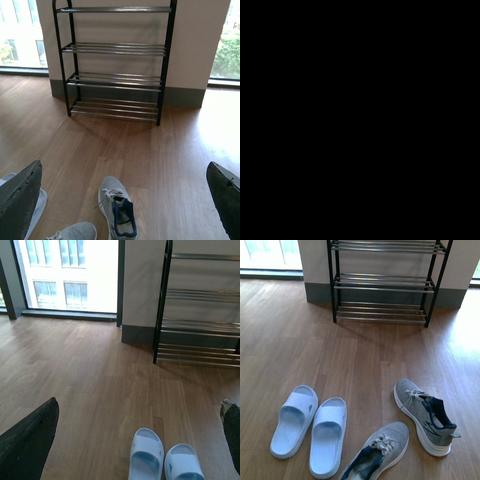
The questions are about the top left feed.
[request] depth of pixel <74, 25>
[reply] approx. 105.1 cm
[request] Find how much deeper pixel <17, 11> is than pixel <86, 43> in this image.
[reply] approx. 42.7 cm
[request] Which is closer: pixel <233, 65>, pixel <76, 112>?
[reply] pixel <76, 112>
[request] What distance separates pixel <86, 43> from pixel <226, 127>?
[reply] approx. 86.6 cm
[request] i need the depth for pixel <69, 113>
[reply] approx. 107.0 cm
[request] How much distance separates the camera from pixel <226, 127>?
[reply] approx. 105.3 cm
[request] Distance, pixel <76, 112> to pixel <69, 113>?
[reply] approx. 3.6 cm
